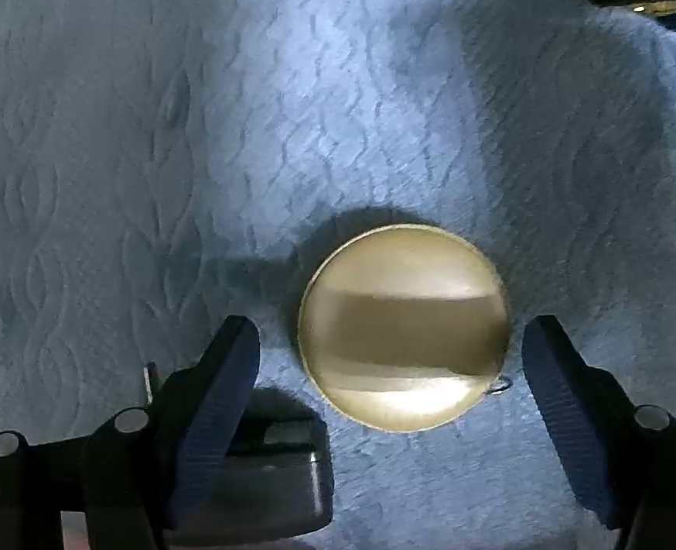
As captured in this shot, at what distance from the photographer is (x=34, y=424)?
0.135 m

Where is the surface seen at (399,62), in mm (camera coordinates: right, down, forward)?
(17, -61, 127)

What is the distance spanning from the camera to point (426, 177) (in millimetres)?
129

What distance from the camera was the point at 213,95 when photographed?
12.8cm

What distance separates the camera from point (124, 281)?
0.132 m

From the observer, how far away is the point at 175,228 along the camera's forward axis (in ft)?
0.429

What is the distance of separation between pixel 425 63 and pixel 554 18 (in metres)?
0.049

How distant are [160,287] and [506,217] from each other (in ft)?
0.334

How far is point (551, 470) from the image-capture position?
13.4 cm

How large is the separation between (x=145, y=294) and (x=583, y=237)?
0.132m

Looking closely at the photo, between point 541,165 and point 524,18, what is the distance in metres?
0.049

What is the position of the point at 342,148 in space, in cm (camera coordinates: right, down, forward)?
(0.1, -3.5, 12.9)

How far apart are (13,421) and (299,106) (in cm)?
14.7

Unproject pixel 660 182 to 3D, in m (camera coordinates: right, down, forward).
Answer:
(0.106, -0.027, 0.129)

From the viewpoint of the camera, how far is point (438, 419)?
0.397ft

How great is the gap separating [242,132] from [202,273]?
0.135 ft

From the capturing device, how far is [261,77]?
0.128 meters

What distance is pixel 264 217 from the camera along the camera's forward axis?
13.0 cm
